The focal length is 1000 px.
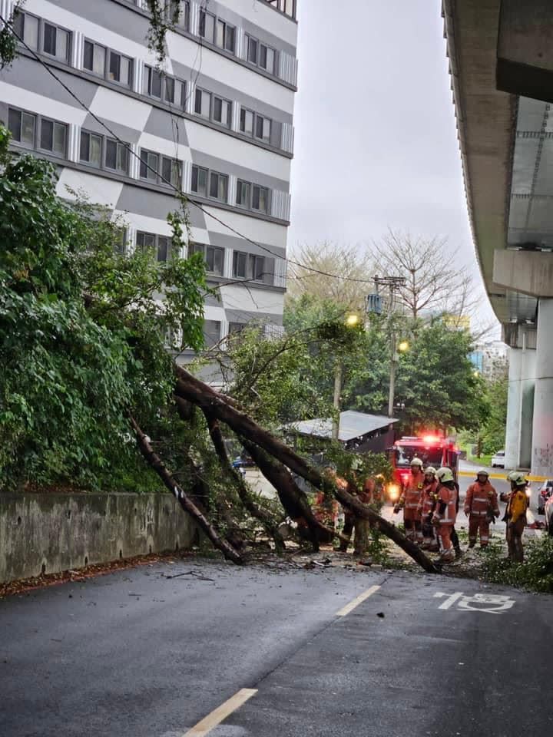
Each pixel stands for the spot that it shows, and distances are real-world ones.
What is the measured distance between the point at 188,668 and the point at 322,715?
170 cm

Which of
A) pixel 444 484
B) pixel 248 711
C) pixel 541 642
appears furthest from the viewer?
pixel 444 484

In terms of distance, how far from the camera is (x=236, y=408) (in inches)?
692

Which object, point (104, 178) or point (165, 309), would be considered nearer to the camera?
point (165, 309)

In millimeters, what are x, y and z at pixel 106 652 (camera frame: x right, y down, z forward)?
(-1463, 2447, 8641)

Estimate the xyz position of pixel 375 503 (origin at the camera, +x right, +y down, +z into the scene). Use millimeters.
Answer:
(1785, 2437, 18172)

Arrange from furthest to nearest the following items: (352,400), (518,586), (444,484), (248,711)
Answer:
(352,400), (444,484), (518,586), (248,711)

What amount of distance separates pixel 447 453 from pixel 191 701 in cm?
3105

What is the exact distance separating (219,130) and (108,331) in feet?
109

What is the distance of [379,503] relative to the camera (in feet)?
59.9

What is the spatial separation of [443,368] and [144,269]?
1515 inches

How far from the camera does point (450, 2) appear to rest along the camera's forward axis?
1153 centimetres

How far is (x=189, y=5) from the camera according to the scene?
41281 mm

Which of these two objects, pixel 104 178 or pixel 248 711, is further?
pixel 104 178

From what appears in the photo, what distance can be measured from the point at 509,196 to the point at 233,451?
1025cm

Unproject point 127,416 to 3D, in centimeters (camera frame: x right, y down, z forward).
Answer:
(-242, 78, 1631)

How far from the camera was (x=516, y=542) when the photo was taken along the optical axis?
19000mm

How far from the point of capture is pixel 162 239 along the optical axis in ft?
143

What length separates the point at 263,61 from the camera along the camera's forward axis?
157 feet

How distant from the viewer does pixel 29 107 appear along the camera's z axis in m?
36.3

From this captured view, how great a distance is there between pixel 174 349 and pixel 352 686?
10.8m

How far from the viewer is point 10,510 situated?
1264 cm

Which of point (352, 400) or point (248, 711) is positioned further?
point (352, 400)
